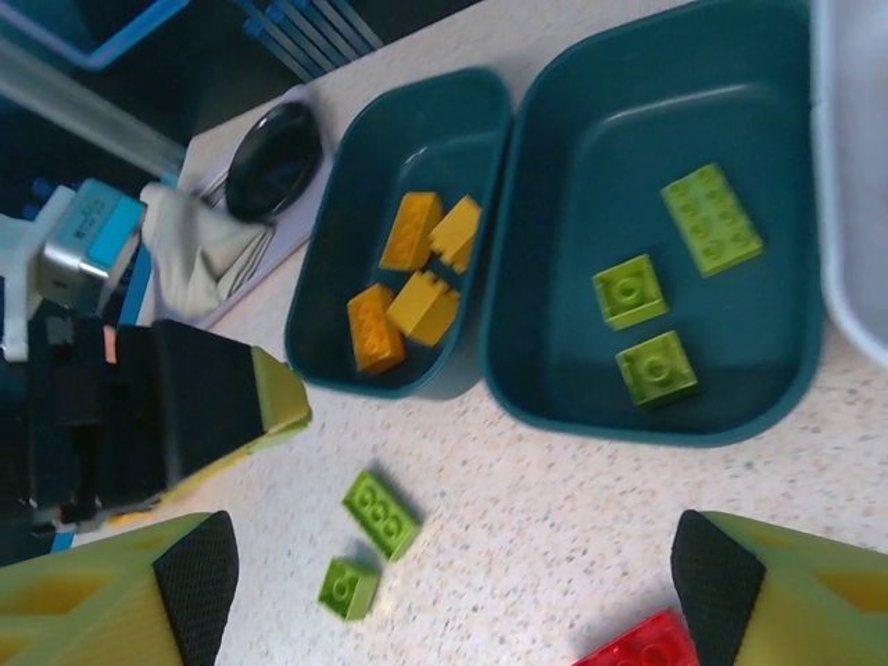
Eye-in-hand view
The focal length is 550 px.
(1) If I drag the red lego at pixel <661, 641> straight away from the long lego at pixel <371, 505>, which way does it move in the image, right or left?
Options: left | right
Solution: right
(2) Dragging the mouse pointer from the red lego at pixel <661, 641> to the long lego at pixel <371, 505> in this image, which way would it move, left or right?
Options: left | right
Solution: left
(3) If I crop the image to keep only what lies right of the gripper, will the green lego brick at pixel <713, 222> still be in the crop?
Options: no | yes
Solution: yes
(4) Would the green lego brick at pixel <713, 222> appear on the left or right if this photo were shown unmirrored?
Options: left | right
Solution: right
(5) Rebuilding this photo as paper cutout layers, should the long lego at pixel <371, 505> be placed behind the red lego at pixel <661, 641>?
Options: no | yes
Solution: yes
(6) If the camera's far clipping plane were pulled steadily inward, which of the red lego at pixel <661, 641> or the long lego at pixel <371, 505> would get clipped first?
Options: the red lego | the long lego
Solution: the long lego
